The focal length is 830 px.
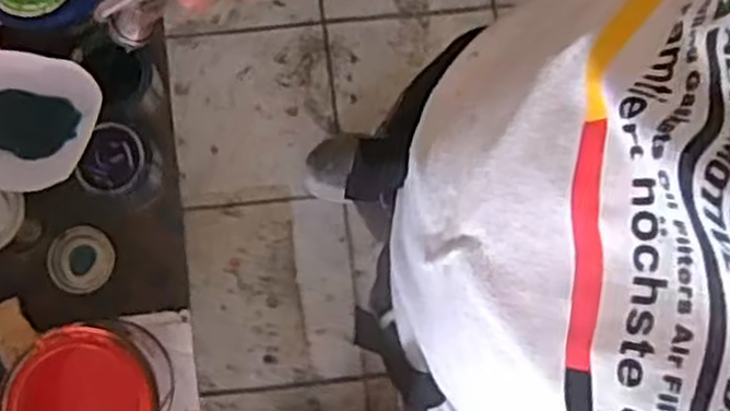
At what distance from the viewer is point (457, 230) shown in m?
0.378

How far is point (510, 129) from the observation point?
350 mm

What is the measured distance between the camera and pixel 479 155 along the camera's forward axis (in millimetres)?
368

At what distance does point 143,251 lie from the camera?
0.679 m

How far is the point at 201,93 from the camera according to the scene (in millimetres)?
1366

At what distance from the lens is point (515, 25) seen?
46.9 cm

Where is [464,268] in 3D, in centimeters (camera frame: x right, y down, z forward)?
(4.2, 2.6, 36.9)

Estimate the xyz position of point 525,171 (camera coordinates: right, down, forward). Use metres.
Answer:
(0.062, -0.014, 0.339)

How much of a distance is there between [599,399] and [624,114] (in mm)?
98

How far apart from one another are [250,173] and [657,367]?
112.7 centimetres

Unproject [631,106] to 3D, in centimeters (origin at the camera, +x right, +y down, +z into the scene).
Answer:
(9.0, -3.5, 29.5)

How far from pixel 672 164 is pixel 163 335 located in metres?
0.483

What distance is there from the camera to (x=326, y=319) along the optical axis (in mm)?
1354

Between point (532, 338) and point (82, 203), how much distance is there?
456mm

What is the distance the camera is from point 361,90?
1.419 m

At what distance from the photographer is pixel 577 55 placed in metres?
0.333
